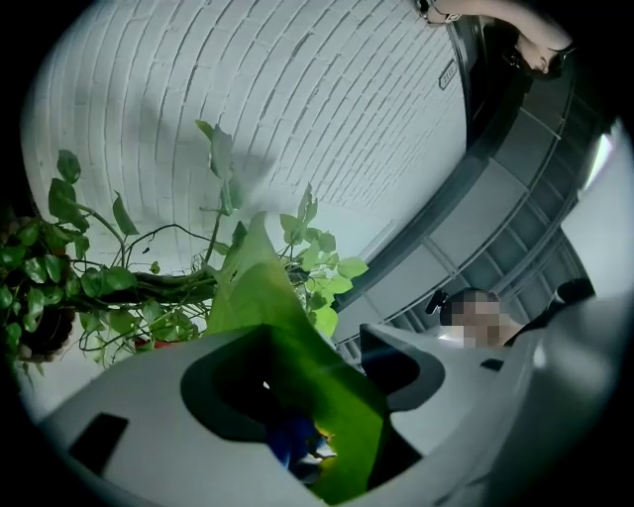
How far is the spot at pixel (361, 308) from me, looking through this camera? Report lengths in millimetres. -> Approx. 2766 millimetres.
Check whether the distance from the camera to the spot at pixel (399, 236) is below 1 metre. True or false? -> False.
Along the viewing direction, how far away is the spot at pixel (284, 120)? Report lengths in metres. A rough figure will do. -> Approx. 0.45 metres.
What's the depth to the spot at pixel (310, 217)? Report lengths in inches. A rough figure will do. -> Approx. 20 inches.
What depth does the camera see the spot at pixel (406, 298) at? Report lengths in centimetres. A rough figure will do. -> Approx. 208 centimetres.
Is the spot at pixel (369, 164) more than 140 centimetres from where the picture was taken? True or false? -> False.
